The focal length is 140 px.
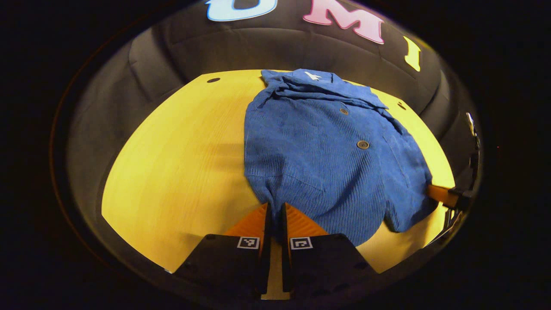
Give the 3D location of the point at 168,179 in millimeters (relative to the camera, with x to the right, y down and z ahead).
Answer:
(-187, 27, 184)

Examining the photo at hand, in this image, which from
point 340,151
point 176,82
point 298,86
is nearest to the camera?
point 340,151

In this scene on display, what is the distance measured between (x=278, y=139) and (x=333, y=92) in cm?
23.6

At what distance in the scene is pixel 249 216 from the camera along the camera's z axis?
0.384ft

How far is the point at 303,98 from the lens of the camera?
0.292 metres

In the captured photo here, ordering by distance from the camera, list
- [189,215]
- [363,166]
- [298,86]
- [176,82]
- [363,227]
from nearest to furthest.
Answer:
[363,227], [189,215], [363,166], [298,86], [176,82]

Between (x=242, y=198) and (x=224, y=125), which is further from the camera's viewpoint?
(x=224, y=125)

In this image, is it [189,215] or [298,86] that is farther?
[298,86]

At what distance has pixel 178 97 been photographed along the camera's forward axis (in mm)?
355

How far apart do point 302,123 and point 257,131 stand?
0.280 feet

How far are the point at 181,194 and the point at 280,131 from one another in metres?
0.203

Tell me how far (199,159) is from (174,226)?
13.3 centimetres

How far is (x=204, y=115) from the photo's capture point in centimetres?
27.7

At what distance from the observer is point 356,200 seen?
5.88 inches

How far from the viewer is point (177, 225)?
144 millimetres

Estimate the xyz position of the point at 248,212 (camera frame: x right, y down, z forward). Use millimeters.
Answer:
(-35, 66, 160)

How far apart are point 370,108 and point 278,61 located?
440 mm

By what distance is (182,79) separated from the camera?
481mm

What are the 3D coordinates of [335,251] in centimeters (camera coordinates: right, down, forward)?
(3.5, 5.9, 6.3)

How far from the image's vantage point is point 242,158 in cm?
20.5

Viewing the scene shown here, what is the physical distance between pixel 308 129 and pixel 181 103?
0.413m

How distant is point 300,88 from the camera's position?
30.3cm
